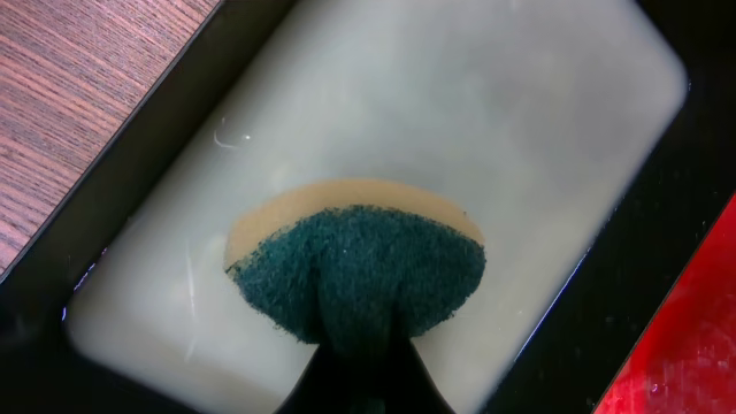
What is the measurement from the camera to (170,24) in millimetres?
126

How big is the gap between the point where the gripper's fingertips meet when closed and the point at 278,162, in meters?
0.07

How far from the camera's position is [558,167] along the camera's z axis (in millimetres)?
173

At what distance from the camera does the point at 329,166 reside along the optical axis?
145 millimetres

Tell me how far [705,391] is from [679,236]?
0.441ft

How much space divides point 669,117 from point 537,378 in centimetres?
14.6

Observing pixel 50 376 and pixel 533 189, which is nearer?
pixel 50 376

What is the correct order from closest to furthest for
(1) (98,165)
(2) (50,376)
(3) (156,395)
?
(1) (98,165) < (2) (50,376) < (3) (156,395)

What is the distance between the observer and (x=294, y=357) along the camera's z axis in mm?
150

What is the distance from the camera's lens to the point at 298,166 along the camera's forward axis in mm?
141

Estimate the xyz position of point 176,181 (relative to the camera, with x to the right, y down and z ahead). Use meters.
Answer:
(-0.067, -0.009, 0.130)

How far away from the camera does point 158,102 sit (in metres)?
0.09

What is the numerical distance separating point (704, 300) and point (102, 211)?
0.29 m

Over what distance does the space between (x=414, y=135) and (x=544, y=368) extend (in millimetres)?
119

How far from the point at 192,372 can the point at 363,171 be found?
100mm

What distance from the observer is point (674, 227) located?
158 millimetres

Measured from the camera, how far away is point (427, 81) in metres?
0.15

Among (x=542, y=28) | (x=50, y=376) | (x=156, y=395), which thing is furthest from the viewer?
(x=542, y=28)

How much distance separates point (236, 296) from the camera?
14.1 cm

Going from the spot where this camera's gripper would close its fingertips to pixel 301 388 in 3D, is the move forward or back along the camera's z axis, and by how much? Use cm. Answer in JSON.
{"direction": "back", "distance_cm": 3.3}

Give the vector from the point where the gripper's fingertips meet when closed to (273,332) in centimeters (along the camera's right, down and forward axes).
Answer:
(-3.7, 1.5, 5.1)

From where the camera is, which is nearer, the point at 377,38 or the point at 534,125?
the point at 377,38

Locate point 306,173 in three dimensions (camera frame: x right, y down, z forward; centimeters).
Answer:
(-2.4, -1.3, 14.3)

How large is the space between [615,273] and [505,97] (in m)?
0.09

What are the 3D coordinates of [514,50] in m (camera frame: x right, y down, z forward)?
(0.063, -0.068, 0.160)

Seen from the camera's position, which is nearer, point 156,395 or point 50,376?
point 50,376

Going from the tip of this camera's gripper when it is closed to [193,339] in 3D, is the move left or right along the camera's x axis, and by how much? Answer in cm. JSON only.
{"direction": "left", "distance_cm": 6.4}
